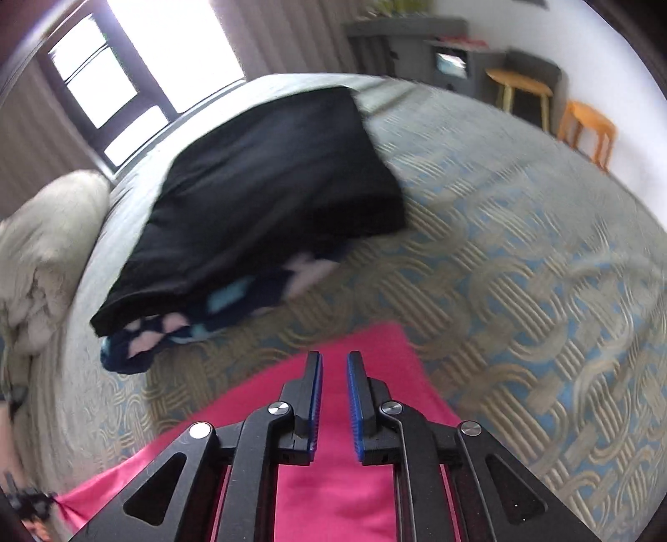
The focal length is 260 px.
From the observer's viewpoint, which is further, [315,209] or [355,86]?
[355,86]

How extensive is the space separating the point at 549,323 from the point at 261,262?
214mm

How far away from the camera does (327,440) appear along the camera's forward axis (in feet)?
0.431

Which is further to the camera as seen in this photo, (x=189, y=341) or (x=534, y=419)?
(x=189, y=341)

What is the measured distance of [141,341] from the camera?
17.8 centimetres

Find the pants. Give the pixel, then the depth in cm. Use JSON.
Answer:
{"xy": [259, 395], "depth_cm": 16.0}

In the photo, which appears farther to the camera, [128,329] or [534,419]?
[128,329]

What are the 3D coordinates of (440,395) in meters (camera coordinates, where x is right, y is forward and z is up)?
(0.065, 0.143, -0.065)

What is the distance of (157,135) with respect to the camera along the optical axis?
136.7cm

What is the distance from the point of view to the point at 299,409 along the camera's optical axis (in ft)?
0.259

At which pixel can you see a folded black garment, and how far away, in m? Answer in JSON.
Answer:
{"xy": [271, 187], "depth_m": 0.154}

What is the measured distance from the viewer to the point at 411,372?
0.142 metres

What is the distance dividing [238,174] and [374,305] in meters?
0.147

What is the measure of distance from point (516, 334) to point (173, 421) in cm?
29.6

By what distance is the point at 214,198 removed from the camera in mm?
183

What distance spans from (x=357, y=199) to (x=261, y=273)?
0.305 feet

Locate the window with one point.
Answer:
(124,70)

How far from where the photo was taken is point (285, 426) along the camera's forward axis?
2.92 inches

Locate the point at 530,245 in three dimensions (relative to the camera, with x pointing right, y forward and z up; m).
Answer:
(0.161, 0.168, 0.038)

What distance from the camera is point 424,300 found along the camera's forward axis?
0.177m
